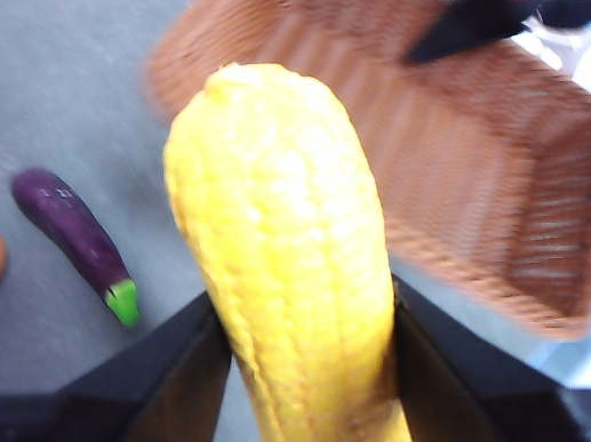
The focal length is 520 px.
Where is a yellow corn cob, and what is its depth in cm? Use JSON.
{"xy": [285, 255], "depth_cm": 8.7}
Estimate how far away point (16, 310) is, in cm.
39.1
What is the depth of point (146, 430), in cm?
6.9
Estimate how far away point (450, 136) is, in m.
0.416
